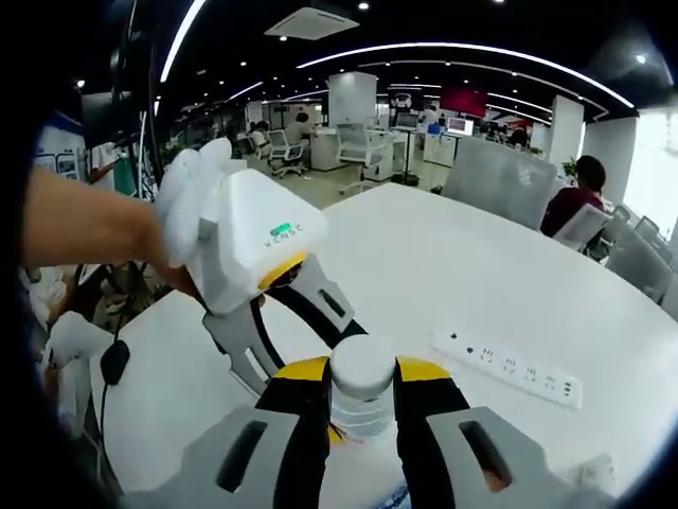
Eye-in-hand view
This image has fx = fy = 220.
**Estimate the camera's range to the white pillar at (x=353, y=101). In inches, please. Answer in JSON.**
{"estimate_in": 177.8}

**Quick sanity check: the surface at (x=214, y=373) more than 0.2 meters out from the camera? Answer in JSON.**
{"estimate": true}

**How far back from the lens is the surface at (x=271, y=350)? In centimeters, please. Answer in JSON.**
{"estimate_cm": 13.2}

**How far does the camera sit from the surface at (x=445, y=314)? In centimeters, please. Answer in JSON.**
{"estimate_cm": 35.3}

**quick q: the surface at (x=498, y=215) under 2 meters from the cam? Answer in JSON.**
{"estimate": true}

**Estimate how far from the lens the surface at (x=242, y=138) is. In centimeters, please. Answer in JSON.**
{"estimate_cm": 412.8}

